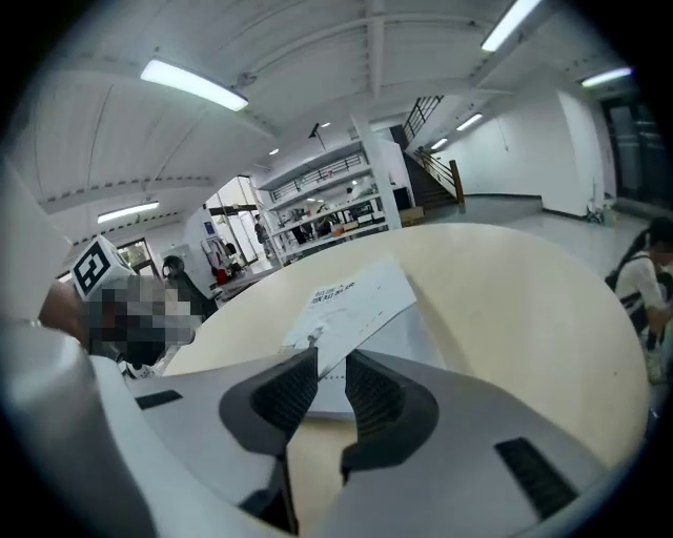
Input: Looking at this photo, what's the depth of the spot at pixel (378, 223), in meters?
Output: About 2.230 meters from the camera.
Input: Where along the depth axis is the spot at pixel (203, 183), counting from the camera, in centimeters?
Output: 269.1 centimeters, roughly.
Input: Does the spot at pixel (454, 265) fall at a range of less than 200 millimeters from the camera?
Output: No.
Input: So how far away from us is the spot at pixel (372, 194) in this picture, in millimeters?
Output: 2103 millimeters from the camera.
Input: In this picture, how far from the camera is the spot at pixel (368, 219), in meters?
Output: Looks like 2.267 meters.
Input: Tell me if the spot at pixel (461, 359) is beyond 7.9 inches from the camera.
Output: No.
